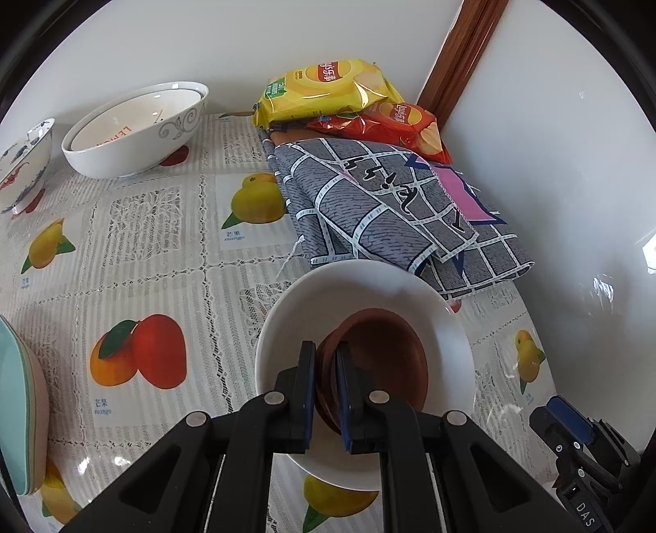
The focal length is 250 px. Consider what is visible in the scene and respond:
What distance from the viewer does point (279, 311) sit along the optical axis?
0.12 m

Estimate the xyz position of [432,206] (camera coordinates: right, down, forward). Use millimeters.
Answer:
(116, -84, 243)

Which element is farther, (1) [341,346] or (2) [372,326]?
(2) [372,326]

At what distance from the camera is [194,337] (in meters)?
0.15

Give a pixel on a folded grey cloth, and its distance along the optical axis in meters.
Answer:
(390, 213), 0.153 meters

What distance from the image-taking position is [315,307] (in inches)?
5.34

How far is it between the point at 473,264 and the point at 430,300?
0.414 ft

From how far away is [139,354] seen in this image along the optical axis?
0.442 ft

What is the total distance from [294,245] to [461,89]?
0.49m

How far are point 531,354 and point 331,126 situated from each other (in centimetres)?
38.8

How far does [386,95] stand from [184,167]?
249 millimetres

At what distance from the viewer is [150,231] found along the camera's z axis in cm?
18.2

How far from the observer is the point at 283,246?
8.16 inches

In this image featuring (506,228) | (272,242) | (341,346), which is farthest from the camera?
(506,228)

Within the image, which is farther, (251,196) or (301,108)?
(301,108)

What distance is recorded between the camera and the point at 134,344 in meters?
0.14

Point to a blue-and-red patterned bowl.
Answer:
(24, 163)

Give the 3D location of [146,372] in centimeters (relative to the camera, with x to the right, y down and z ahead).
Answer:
(-11.8, 5.8, 13.1)

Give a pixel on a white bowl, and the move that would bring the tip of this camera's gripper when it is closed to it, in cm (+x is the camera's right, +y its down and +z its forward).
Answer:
(328, 295), offset (0.3, -2.9, 0.8)

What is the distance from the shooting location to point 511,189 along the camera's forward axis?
33.8 centimetres
